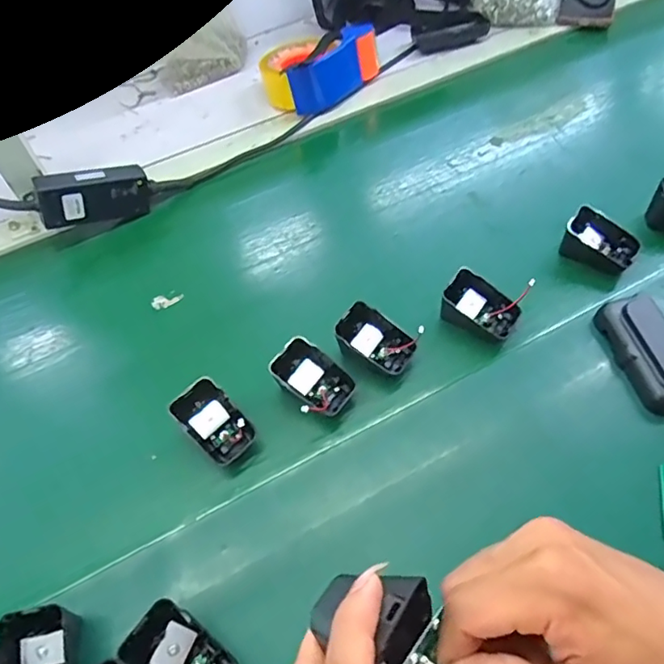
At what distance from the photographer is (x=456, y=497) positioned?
42.9 cm

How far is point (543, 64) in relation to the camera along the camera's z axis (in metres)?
0.865

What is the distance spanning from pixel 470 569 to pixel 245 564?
0.213 metres

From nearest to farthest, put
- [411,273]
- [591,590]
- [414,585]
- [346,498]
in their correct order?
[591,590], [414,585], [346,498], [411,273]

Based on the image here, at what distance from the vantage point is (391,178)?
2.135 feet

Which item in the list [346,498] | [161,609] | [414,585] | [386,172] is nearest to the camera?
[414,585]

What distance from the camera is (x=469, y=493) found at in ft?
1.415

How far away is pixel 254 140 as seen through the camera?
2.328 ft

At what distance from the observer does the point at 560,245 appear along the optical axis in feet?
1.823

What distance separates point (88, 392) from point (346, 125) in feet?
1.663

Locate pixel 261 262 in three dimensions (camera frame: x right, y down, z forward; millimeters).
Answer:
(-76, -75, 588)

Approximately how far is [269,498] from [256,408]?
109mm

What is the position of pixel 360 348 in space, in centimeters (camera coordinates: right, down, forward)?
(2.5, 1.5, 48.4)

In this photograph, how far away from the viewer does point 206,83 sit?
0.808m

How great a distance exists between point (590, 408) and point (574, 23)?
0.638 meters

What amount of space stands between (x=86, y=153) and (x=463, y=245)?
512 millimetres

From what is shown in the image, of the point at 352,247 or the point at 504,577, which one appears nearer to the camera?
the point at 504,577

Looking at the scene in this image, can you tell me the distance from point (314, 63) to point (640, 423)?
1.831ft

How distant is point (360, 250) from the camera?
57.9 centimetres

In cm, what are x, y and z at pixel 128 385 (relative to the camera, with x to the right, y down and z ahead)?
(-19.7, 5.2, 52.8)

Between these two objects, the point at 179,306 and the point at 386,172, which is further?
the point at 386,172

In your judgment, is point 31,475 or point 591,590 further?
point 31,475

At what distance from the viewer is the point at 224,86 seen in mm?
801
